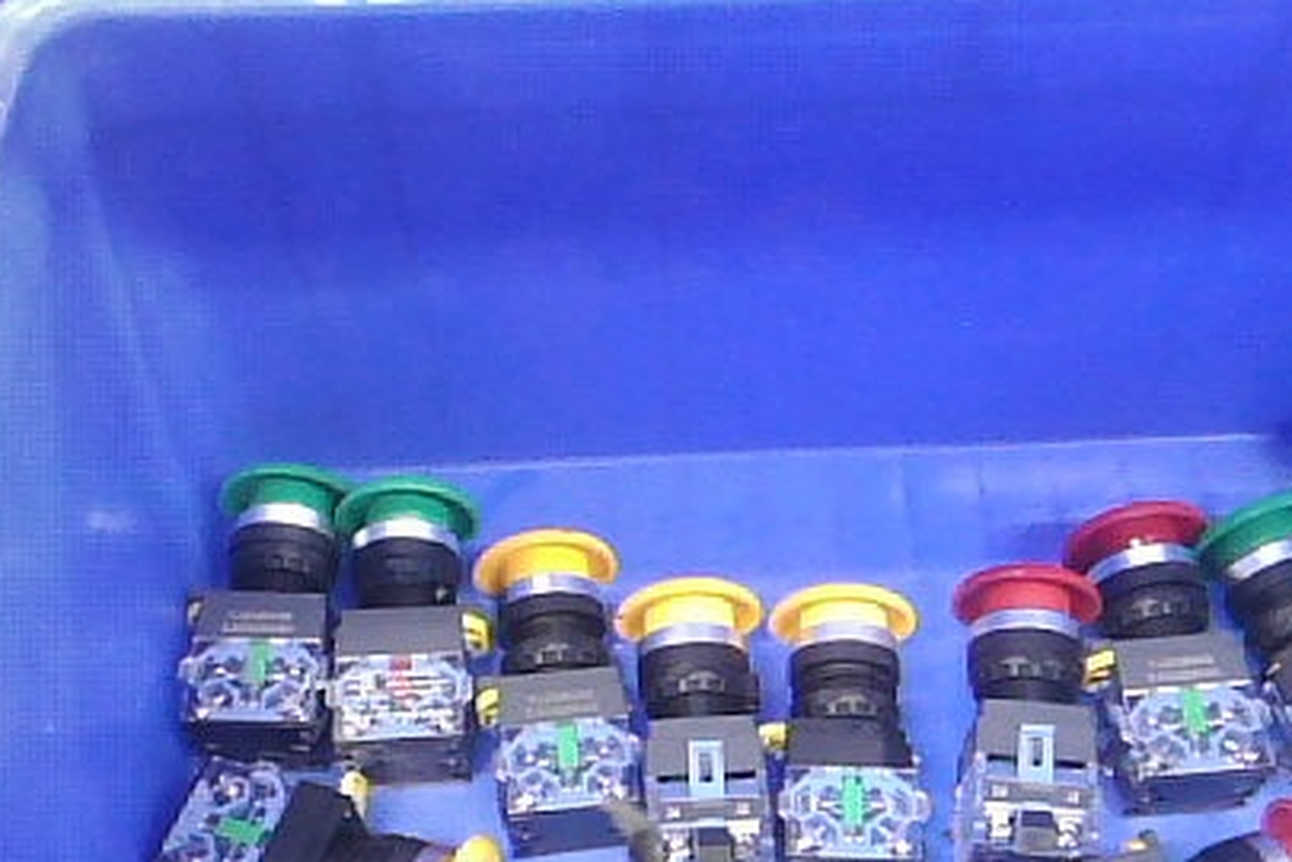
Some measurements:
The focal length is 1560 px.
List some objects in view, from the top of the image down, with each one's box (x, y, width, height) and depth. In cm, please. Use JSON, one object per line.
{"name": "green push button switch", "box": [220, 463, 134, 67], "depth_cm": 41.6}
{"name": "green push button switch", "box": [338, 476, 141, 67], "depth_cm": 41.7}

